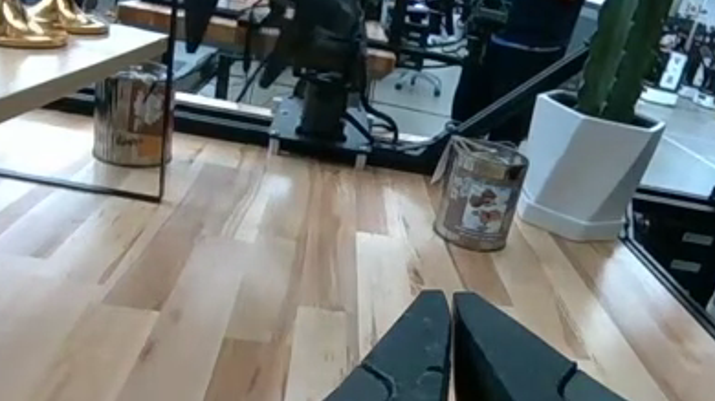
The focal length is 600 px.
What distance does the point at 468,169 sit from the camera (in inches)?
22.44

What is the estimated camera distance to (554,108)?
643 millimetres

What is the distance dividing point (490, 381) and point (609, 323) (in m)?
0.47

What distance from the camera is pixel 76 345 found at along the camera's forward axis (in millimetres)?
360

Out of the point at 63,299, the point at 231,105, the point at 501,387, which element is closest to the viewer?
the point at 501,387

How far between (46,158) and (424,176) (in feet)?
1.40

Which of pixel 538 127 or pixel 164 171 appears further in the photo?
pixel 538 127

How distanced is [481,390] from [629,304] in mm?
514

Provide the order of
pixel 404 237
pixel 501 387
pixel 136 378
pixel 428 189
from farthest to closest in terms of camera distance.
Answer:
pixel 428 189 > pixel 404 237 > pixel 136 378 > pixel 501 387

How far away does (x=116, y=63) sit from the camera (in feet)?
1.37

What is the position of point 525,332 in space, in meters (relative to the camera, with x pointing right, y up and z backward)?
(0.024, -0.019, -0.084)

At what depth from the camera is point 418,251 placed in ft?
1.84

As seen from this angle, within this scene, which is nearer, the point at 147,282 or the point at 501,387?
the point at 501,387

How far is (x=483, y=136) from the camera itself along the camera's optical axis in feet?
2.51

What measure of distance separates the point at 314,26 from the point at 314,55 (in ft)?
0.51

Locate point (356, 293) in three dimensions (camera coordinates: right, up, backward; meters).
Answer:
(0.000, -0.074, -0.469)

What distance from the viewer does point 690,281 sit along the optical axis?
2.727ft

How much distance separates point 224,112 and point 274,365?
0.52 m

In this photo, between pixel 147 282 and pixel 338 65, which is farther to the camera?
pixel 338 65

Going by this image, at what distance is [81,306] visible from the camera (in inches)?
15.58

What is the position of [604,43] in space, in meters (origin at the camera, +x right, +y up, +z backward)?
(0.265, 0.169, -0.627)

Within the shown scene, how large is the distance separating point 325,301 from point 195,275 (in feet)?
0.33

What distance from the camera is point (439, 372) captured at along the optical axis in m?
0.07
